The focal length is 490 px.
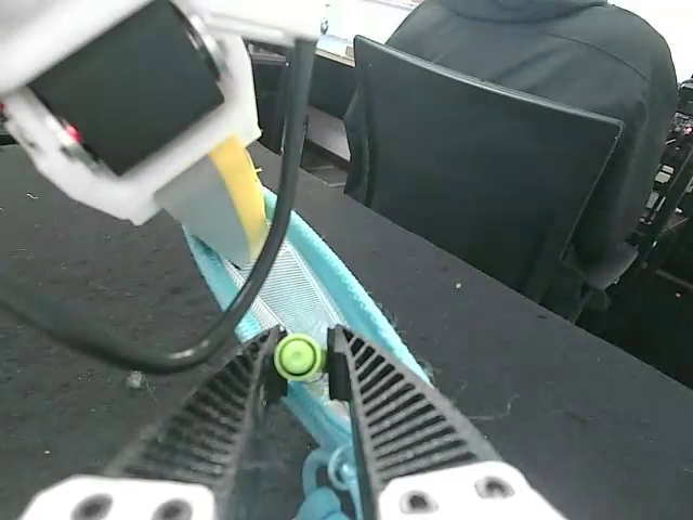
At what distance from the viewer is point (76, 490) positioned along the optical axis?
2.90 inches

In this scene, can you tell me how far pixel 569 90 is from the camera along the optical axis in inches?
25.64

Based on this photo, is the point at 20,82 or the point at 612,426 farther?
the point at 612,426

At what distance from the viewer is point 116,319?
1.132 ft

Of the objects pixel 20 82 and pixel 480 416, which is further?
pixel 480 416

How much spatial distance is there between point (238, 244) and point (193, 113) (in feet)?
0.18

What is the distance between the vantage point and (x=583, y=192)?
0.64 m

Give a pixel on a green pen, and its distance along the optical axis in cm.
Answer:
[298,359], 12.4 cm

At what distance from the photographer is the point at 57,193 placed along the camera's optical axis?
47.7 cm

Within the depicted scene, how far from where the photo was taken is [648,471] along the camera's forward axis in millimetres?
325

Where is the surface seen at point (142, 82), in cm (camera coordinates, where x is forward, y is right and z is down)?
(9.8, -3.9, -3.4)

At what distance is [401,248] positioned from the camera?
530 millimetres

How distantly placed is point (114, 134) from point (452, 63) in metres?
0.72

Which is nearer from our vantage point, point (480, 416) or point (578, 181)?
point (480, 416)

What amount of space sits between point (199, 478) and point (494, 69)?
2.406ft

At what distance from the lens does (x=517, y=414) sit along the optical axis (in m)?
0.35

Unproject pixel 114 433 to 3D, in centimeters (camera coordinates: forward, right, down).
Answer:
(26.7, -12.2, 9.7)

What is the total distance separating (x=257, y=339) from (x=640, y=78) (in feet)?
2.20
